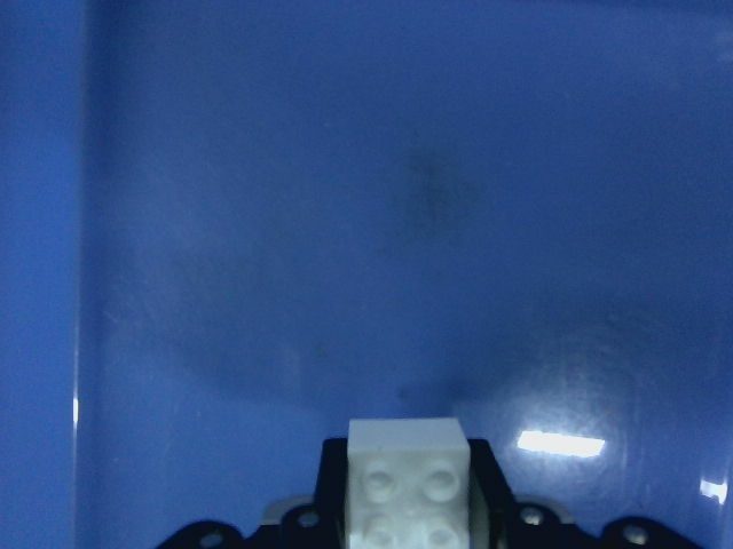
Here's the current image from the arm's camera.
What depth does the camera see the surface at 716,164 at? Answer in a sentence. Relative to the camera, the surface at 716,164 sits at a depth of 0.162 metres.
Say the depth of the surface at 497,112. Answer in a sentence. The surface at 497,112 is at a depth of 0.163 metres.
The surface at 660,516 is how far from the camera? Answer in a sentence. The surface at 660,516 lies at roughly 0.175 metres from the camera.
